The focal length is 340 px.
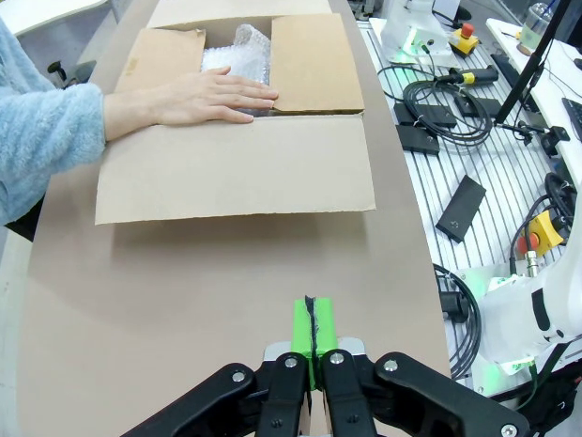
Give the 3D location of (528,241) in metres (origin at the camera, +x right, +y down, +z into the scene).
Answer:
(0.459, 0.043, 0.544)

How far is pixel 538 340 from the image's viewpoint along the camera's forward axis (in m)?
0.372

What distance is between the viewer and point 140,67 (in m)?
0.461

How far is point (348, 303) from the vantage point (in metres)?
0.406

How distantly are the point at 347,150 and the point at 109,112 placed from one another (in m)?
0.294

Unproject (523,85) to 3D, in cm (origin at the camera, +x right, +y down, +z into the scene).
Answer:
(47.1, -27.0, 53.9)

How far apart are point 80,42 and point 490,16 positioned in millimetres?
3855

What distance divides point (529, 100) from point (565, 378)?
3.647 feet

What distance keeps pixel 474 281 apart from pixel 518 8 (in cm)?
391.2

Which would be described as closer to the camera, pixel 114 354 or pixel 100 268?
pixel 114 354

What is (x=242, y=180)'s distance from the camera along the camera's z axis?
14.40 inches

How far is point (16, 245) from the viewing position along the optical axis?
134.8 cm

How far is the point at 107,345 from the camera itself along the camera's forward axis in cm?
36.9

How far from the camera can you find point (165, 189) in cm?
35.6

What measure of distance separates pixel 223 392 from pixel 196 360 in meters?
0.316

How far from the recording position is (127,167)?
1.210ft

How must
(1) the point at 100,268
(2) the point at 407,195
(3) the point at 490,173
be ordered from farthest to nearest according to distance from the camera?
(3) the point at 490,173 → (2) the point at 407,195 → (1) the point at 100,268

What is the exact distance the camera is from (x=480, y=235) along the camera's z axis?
0.612 meters

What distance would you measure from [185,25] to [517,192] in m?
0.779

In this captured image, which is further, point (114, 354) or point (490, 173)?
point (490, 173)

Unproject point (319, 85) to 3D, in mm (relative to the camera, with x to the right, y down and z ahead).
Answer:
(39, -180, 438)

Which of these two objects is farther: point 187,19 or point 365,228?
point 187,19

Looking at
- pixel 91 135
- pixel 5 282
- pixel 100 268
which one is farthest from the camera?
pixel 5 282
